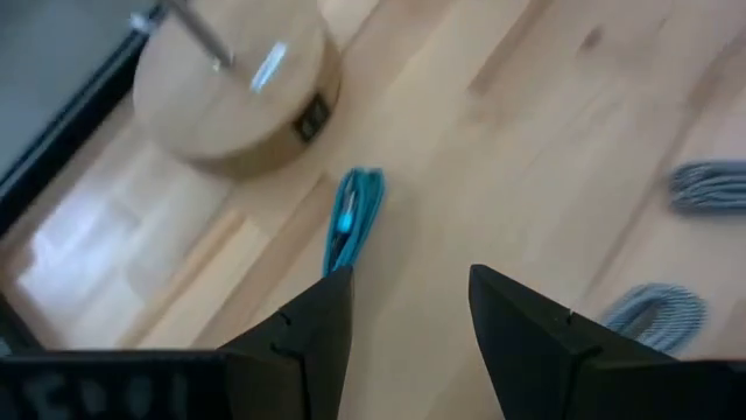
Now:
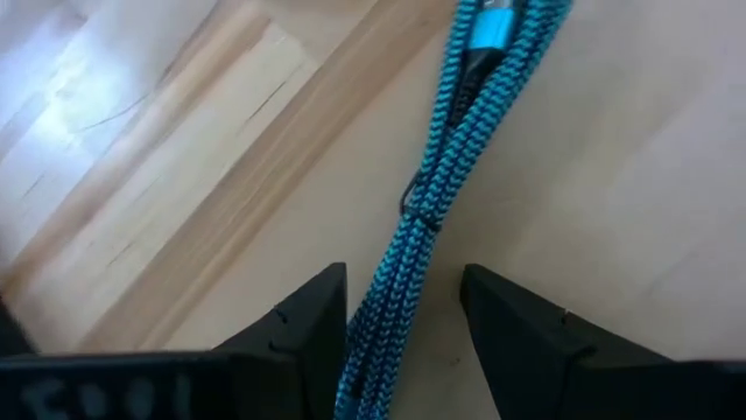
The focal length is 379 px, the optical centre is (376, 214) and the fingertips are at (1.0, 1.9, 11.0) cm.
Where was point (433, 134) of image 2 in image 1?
[323, 272]
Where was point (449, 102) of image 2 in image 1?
[329, 256]
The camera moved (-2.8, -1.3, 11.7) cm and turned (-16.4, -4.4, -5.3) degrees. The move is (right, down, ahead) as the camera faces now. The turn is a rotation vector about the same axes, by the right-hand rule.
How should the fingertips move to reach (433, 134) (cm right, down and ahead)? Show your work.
Match in image 1: (323, 272)
Lens distortion: small
With the camera's turn undone = (323, 272) rotated by (16.4, 4.4, 5.3) degrees = (353, 159)
Shift in x = 353 - 433 = -80 px
Pixels from centre = 353 - 376 = -23 px
Depth = (focal length * move right - pixels from centre * move ahead) / shift = (379 * (-2.8) - (-23) * 11.7) / (-80) = (-1061.2 - (-269.1)) / (-80) = -792.1 / (-80) = 9.9 cm
Right of the camera = (x - centre x) * depth / focal length = (433 - 376) * 9.9 / 379 = 1.5 cm
Down from the camera = (y - centre y) * depth / focal length = (134 - 214) * 9.9 / 379 = -2.1 cm
Offset = (right, down, depth) - fingertips = (1.5, -2.1, 9.9) - (1.0, 1.9, 11.0) = (0.5, -4.0, -1.1) cm
Would closing now pinch that exact spot? no
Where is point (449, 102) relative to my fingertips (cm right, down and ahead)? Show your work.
Match in image 1: (329, 256)
Lens distortion: small
With the camera's turn undone = (329, 256) rotated by (16.4, 4.4, 5.3) degrees = (360, 144)
Shift in x = 360 - 449 = -89 px
Pixels from centre = 360 - 376 = -16 px
Depth = (focal length * move right - pixels from centre * move ahead) / shift = (379 * (-2.8) - (-16) * 11.7) / (-89) = (-1061.2 - (-187.2)) / (-89) = -874 / (-89) = 9.8 cm
Right of the camera = (x - centre x) * depth / focal length = (449 - 376) * 9.8 / 379 = 1.9 cm
Down from the camera = (y - centre y) * depth / focal length = (102 - 214) * 9.8 / 379 = -2.9 cm
Offset = (right, down, depth) - fingertips = (1.9, -2.9, 9.8) - (1.0, 1.9, 11.0) = (0.9, -4.8, -1.2) cm
Would closing now pinch that exact spot? no
